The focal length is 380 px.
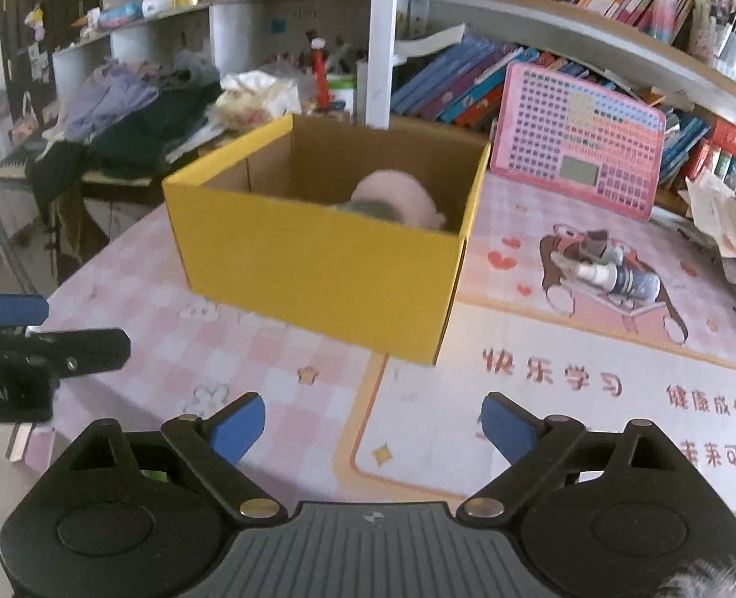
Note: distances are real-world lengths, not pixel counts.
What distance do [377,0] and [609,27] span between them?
1.302ft

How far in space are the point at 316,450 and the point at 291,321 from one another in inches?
4.64

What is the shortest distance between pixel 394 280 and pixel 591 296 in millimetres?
262

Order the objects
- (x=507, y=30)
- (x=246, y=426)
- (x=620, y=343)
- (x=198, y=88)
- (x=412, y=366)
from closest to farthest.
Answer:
1. (x=246, y=426)
2. (x=412, y=366)
3. (x=620, y=343)
4. (x=198, y=88)
5. (x=507, y=30)

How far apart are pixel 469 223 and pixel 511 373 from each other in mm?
136

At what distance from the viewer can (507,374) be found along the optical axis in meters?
0.292

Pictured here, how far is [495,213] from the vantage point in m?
0.496

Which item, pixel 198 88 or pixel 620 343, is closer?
pixel 620 343

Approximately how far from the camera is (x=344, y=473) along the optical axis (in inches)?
8.92

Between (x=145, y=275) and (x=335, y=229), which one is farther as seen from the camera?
(x=145, y=275)

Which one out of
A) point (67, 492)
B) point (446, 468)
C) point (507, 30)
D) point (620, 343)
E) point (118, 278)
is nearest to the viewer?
point (67, 492)

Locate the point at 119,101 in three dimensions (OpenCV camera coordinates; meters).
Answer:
(-0.467, -0.374, 0.536)

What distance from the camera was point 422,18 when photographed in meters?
0.706

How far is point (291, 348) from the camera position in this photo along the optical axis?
0.301 m

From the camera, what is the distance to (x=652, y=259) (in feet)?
1.491

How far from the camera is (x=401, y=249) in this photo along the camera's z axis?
0.767ft

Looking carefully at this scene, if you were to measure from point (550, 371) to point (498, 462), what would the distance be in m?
0.103

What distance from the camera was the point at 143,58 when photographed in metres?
0.843

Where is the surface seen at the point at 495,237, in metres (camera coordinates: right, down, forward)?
(0.156, -0.075, 0.448)

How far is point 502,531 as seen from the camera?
50mm

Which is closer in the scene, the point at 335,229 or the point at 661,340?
the point at 335,229

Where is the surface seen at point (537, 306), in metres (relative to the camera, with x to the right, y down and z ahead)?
(0.169, 0.007, 0.356)

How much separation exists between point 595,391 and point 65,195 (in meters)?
0.878
